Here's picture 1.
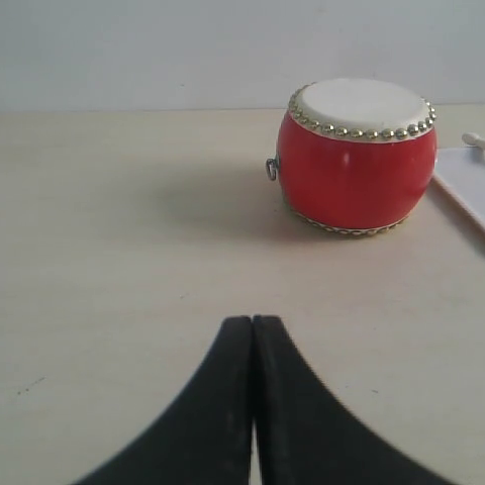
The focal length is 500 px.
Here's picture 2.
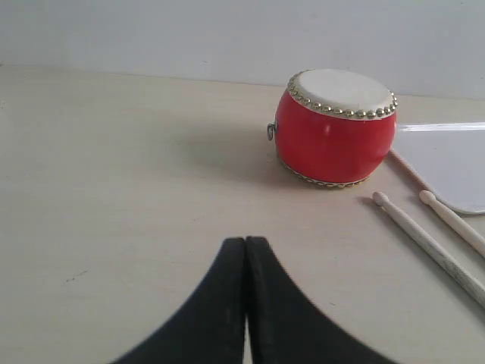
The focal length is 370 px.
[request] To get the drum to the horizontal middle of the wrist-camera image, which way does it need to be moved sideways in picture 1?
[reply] Left.
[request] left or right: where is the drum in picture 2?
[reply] Right.
